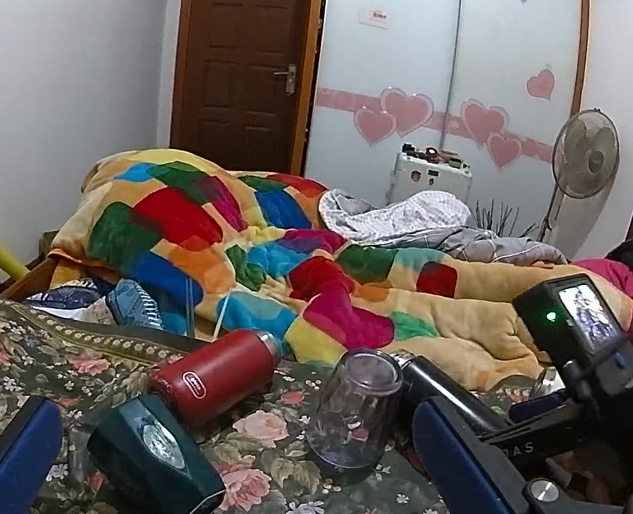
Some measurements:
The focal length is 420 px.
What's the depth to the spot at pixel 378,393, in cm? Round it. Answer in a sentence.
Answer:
The distance between the lens and the spot at pixel 378,393 is 31 cm.
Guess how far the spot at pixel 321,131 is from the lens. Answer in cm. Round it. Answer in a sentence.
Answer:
From the lens, the spot at pixel 321,131 is about 217 cm away.
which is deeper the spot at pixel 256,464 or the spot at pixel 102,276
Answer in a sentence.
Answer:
Given the spot at pixel 256,464 and the spot at pixel 102,276, the farther one from the lens is the spot at pixel 102,276.
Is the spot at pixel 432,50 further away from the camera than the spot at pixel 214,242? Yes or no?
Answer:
Yes.
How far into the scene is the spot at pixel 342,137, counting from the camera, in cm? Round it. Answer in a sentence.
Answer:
In this image, the depth of the spot at pixel 342,137 is roughly 218 cm.
